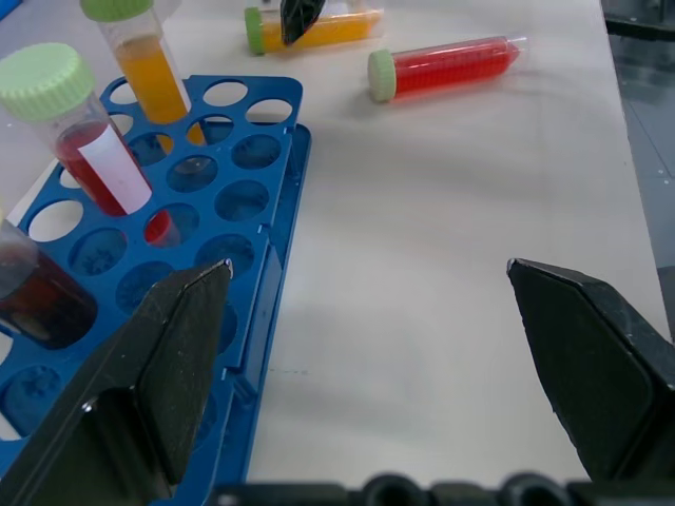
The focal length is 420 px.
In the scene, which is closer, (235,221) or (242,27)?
(235,221)

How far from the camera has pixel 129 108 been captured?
256 millimetres

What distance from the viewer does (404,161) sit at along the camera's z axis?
0.907ft

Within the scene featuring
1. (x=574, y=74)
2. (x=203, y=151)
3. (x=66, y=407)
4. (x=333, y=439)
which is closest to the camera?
(x=66, y=407)

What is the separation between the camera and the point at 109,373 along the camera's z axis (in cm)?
6.0

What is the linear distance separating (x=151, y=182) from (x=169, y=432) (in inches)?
7.21

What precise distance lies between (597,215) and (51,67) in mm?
279

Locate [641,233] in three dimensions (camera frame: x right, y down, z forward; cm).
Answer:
(17.5, -1.2, 23.3)

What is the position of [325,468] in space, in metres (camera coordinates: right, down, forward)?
(-0.004, 0.092, 0.177)

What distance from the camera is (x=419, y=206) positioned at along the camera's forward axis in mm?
255

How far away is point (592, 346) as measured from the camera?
0.234ft

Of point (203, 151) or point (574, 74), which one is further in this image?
point (574, 74)

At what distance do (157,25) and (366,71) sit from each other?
6.72 inches

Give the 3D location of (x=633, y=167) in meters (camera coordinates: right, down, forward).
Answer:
(0.191, -0.056, 0.262)

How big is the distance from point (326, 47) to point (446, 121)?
0.443ft

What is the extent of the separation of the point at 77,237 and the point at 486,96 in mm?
284

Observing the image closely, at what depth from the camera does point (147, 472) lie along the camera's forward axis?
0.214 ft

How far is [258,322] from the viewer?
0.617 feet

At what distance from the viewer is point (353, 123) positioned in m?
0.301

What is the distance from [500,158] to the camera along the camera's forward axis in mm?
273

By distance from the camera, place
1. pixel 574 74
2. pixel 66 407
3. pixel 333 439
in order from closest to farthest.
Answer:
pixel 66 407 → pixel 333 439 → pixel 574 74

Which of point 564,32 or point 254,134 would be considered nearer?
point 254,134

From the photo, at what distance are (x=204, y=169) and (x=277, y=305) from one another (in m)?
0.089
